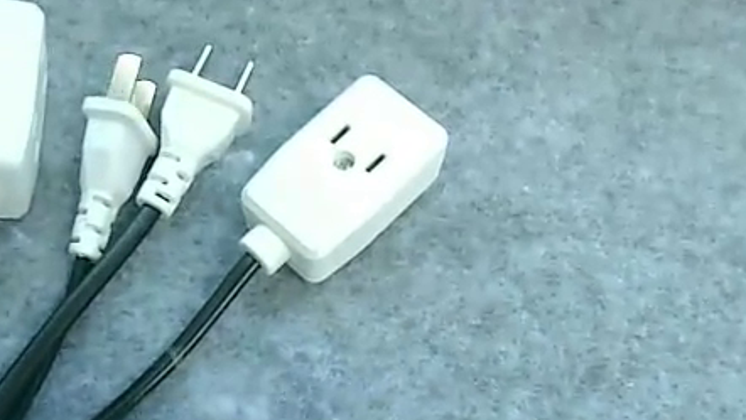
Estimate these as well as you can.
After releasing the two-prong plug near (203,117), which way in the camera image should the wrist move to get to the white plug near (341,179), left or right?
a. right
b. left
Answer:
a
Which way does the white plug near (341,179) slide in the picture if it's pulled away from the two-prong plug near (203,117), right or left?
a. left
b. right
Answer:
b
